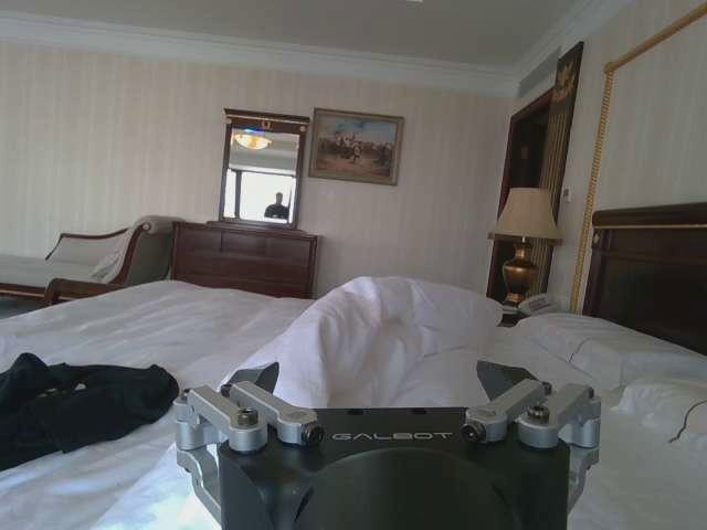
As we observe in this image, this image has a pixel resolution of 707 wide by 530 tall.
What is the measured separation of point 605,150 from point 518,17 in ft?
4.171

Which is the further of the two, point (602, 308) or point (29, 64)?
point (29, 64)

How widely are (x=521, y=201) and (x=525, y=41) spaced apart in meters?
1.473

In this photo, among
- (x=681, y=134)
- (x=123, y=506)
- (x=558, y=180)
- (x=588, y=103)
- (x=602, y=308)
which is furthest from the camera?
(x=558, y=180)

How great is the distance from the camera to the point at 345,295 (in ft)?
2.202

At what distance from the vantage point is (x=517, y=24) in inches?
117.75

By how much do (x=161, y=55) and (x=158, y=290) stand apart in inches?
115.37

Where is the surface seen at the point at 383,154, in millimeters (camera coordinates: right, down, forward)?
(256, -1032, 3827)

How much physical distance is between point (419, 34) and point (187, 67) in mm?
1996

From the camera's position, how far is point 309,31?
3.428 m

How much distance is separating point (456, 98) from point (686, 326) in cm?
284.0

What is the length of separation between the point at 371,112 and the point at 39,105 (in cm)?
290.0

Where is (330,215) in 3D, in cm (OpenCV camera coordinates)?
(-21.2, -49.5, 388.7)

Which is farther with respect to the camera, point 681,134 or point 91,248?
point 91,248

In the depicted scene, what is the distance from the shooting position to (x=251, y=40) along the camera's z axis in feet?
12.114

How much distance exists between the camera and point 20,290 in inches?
129.11

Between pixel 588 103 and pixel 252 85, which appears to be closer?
pixel 588 103

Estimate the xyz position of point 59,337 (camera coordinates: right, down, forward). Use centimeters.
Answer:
(-71.9, 16.0, 105.4)

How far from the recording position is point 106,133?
380.4 cm

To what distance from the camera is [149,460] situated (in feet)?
2.018

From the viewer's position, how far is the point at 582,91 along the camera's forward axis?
2.564 meters

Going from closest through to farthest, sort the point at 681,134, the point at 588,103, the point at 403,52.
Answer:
the point at 681,134 < the point at 588,103 < the point at 403,52

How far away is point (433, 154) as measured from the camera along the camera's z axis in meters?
3.836
